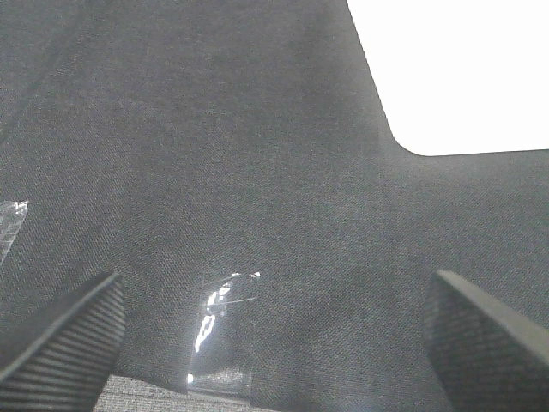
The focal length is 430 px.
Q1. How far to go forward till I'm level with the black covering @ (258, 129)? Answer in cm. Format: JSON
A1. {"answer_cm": 32.8}

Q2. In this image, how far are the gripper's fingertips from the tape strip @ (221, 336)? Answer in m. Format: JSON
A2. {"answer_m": 0.221}

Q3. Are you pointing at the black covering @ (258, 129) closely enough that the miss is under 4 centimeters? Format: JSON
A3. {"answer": true}

